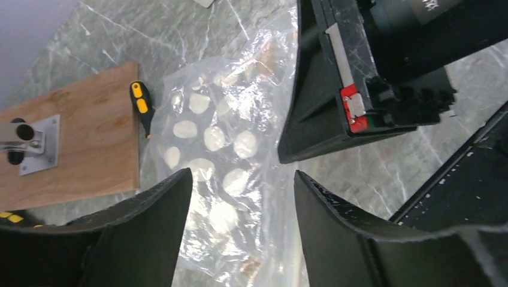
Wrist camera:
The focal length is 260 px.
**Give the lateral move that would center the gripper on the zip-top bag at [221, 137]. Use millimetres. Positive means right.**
-37

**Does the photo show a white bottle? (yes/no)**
No

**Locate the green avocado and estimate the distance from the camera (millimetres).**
Can't see any green avocado

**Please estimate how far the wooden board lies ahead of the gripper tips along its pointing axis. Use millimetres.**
204

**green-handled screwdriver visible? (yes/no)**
No

